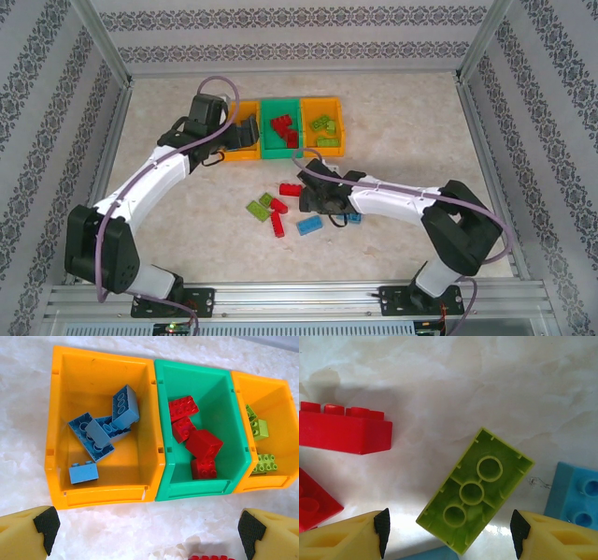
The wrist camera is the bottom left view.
| the green bin at pixel [224, 401] observed depth (mm) | 272 |
| the point at [283, 422] observed depth (mm) | 305 |
| the point at [161, 393] observed depth (mm) | 227 |
| the point at [223, 437] observed depth (mm) | 274 |
| the point at [221, 516] observed depth (mm) | 295 |
